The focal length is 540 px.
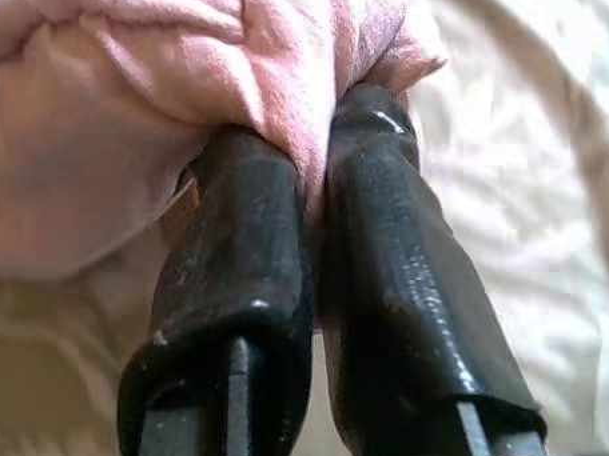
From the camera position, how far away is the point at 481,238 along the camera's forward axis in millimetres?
217

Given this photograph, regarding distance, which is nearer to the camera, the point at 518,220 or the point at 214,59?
the point at 214,59

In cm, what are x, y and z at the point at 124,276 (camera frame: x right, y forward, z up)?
(-6.8, 20.0, -1.8)

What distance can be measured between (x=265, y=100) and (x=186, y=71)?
13mm

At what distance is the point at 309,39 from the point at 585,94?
0.689 ft

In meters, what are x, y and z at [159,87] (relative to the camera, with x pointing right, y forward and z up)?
(-0.022, 0.077, 0.021)

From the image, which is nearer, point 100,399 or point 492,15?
point 100,399

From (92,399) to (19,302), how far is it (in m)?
0.04

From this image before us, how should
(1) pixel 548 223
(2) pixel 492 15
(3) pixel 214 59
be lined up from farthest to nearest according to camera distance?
(2) pixel 492 15, (1) pixel 548 223, (3) pixel 214 59

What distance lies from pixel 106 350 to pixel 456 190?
152 mm

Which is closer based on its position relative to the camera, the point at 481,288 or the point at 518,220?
the point at 481,288

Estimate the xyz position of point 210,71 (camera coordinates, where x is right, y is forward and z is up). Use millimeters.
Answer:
(-13, 73, 22)

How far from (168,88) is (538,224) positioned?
7.22 inches

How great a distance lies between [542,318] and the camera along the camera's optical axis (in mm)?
205

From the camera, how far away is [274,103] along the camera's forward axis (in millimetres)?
69

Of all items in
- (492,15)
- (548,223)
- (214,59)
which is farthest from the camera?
(492,15)

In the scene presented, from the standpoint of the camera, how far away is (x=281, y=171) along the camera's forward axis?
0.207 feet

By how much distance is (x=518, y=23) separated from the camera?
0.834 feet

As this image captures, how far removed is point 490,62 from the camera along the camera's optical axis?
24.8 cm

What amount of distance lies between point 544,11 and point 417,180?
9.31 inches

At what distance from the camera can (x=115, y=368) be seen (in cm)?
19.5

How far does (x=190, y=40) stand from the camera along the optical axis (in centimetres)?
7.5

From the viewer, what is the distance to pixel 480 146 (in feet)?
0.76
